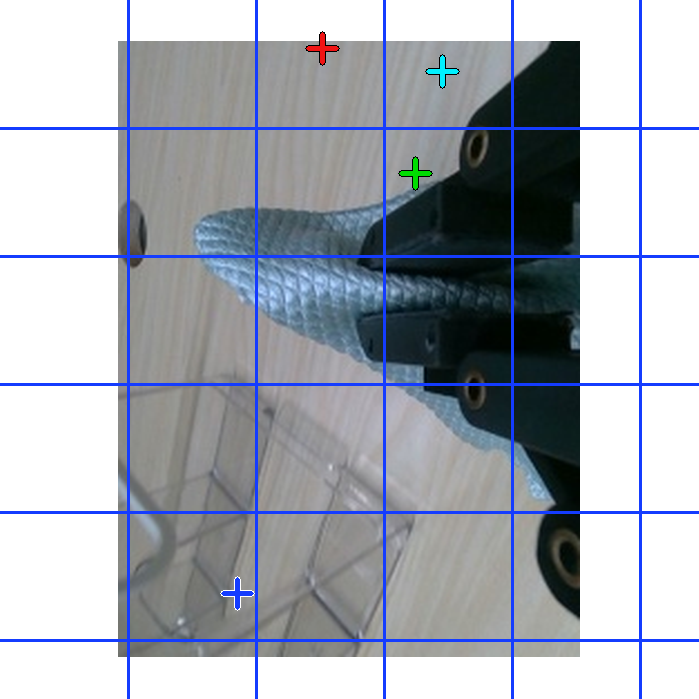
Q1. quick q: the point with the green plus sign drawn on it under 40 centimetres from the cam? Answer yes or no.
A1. yes

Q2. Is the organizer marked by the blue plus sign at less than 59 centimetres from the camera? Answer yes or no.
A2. yes

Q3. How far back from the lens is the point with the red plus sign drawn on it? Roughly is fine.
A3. Looking through the camera, the point with the red plus sign drawn on it is about 22 centimetres away.

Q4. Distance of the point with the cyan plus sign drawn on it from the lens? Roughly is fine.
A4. The camera sees the point with the cyan plus sign drawn on it at a depth of 18 centimetres.

